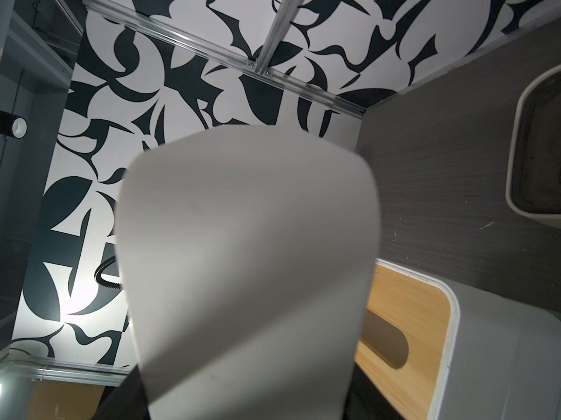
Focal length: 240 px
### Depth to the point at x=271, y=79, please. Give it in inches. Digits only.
31.8

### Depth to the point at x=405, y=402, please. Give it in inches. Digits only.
2.7

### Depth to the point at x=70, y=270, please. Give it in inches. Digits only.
24.5

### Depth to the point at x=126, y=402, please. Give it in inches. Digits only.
2.5

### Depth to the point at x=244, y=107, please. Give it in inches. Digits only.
31.5

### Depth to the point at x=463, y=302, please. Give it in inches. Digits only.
7.0

